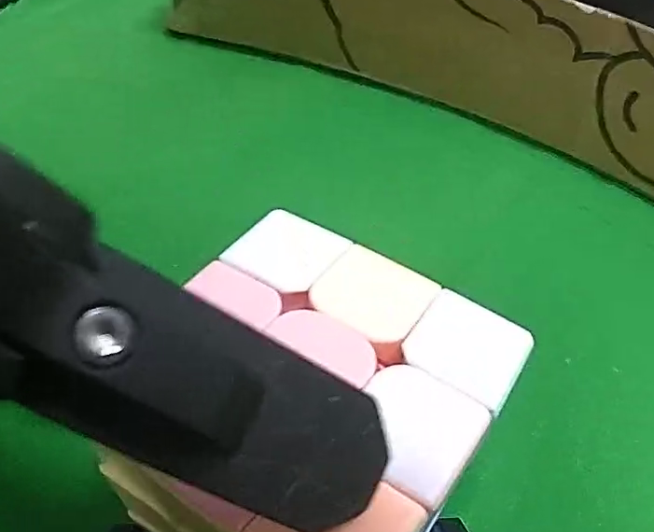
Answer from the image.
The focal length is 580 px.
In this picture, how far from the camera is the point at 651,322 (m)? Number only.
0.164
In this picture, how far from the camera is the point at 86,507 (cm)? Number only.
12.0
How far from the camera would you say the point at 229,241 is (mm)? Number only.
180
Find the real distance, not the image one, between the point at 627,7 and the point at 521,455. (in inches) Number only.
6.9
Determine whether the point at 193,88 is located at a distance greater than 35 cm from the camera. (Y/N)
N
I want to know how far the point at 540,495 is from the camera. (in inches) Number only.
4.8
